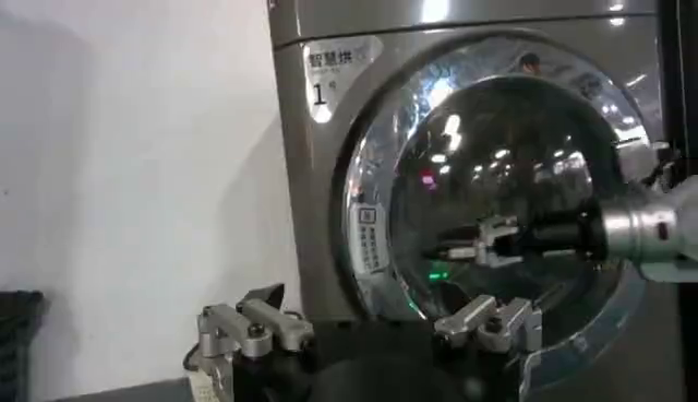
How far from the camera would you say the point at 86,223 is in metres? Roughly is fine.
1.3 meters
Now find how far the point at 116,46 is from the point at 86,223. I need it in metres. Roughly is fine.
0.7 meters
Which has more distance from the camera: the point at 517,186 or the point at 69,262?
the point at 69,262
